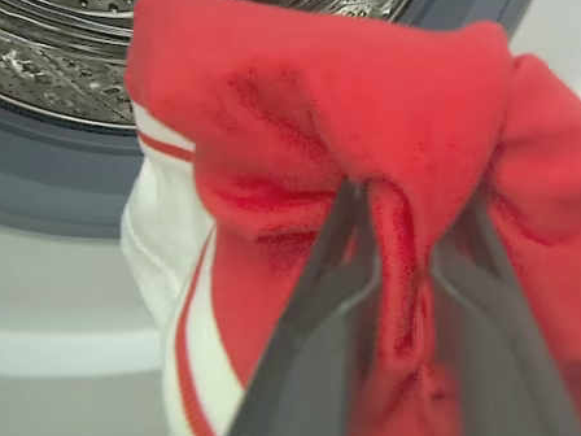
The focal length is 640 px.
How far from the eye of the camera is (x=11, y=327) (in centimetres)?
37.6

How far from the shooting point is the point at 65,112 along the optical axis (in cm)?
40.1

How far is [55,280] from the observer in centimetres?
36.5

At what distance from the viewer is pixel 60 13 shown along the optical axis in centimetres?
66.0

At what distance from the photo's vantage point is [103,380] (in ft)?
1.297

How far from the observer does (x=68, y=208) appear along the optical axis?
1.102 ft

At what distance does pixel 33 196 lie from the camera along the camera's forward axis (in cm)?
32.7

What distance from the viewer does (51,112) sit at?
0.395 m
